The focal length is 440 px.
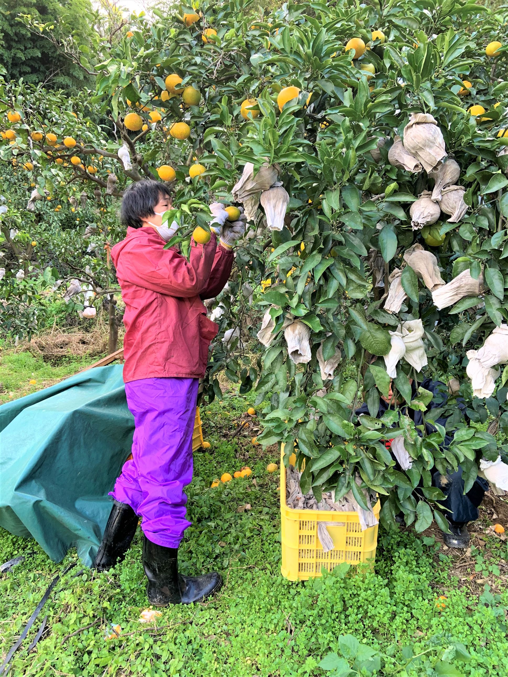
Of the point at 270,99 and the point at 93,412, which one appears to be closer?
the point at 270,99

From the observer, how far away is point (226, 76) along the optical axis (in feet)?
5.23

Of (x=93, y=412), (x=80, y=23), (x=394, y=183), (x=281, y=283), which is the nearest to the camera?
(x=394, y=183)

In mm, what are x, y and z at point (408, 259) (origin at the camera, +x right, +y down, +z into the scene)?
(441, -224, 1238)

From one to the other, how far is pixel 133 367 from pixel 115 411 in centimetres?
69

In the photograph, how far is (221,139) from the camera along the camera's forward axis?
5.19ft

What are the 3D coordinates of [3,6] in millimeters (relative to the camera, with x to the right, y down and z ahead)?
(-6007, -7958, 10422)

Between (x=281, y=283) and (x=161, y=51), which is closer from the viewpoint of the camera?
(x=281, y=283)

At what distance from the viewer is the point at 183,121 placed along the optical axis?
1.70m

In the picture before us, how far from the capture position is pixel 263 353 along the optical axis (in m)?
2.01

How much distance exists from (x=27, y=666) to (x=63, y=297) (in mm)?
2662

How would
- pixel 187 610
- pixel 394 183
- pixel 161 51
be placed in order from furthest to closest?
pixel 187 610 > pixel 161 51 > pixel 394 183

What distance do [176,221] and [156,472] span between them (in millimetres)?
1045

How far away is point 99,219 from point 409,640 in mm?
3516

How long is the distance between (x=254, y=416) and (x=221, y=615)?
5.95 feet

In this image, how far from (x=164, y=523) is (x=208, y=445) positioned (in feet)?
4.05

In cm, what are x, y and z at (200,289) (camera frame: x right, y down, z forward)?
(-21, -19, 168)

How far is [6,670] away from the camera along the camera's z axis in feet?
5.17

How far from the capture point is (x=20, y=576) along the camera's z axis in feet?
6.61

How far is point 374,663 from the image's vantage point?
1.36 m

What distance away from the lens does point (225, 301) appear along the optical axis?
7.30 ft

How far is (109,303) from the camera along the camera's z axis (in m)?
3.85
